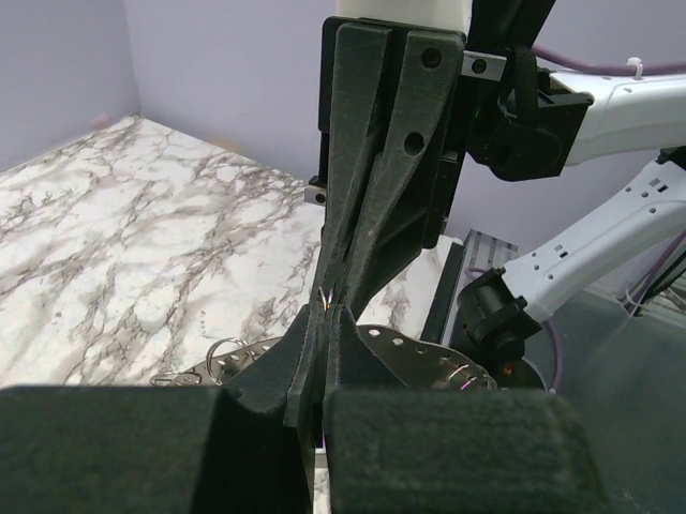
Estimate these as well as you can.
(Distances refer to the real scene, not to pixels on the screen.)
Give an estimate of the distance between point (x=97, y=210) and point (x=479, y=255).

63.7 cm.

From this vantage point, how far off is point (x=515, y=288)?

46.1 cm.

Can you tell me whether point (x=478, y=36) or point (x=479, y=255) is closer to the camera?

Point (x=478, y=36).

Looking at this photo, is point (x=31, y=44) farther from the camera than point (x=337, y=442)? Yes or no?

Yes.

